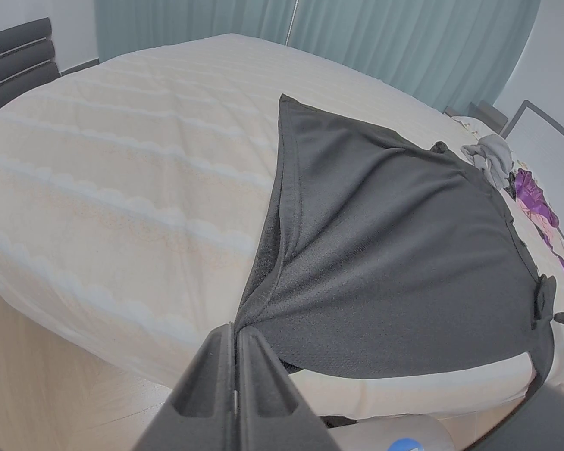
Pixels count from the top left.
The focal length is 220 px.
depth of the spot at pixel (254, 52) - 67.2 centimeters.
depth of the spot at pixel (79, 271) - 11.1 centimeters.
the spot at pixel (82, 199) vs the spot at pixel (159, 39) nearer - The spot at pixel (82, 199).
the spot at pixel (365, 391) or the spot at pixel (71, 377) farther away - The spot at pixel (71, 377).
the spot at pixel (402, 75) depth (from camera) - 132.0 centimeters.
